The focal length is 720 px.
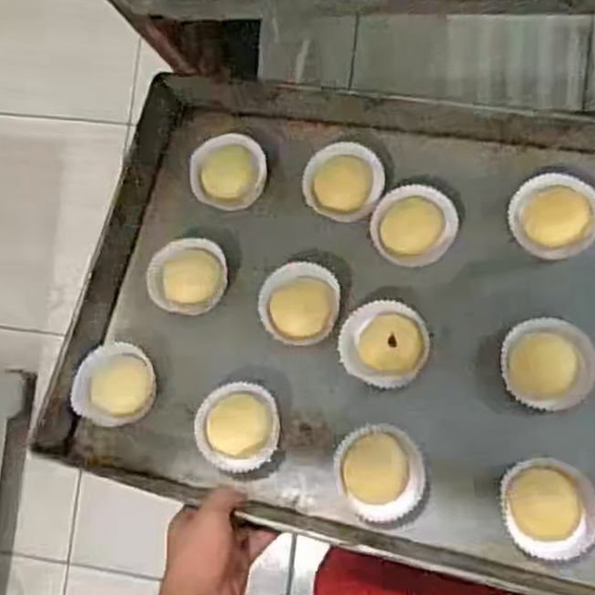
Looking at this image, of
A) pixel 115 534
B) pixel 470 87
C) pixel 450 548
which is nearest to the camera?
pixel 450 548

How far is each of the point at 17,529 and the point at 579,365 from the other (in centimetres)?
105.6

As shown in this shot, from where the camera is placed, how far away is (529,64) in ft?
3.898

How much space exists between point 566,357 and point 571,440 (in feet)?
0.239

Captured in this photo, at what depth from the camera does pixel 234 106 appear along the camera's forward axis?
2.446ft

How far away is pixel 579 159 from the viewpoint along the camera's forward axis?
67.1cm

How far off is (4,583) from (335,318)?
3.018 feet

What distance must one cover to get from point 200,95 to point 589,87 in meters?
0.729

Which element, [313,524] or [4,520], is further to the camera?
[4,520]

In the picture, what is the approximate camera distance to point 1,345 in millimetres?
1470

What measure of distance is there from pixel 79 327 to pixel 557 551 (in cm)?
48.1

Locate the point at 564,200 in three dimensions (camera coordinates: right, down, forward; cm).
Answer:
(25.0, -9.1, 66.6)

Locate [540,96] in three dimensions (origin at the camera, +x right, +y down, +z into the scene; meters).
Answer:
(0.412, -0.340, 1.197)

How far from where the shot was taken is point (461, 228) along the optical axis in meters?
0.688

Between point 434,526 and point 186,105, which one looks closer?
point 434,526

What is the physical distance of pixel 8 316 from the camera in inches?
58.61

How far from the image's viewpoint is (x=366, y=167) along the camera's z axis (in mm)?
720

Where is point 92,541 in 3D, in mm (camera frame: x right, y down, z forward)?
(-372, 442, 1329)

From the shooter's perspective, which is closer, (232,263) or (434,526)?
(434,526)

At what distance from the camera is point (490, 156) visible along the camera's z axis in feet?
2.320

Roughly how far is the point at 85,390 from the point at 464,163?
43.7cm

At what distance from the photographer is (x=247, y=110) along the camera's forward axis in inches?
29.33

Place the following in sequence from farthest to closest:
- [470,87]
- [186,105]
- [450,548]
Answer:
[470,87], [186,105], [450,548]
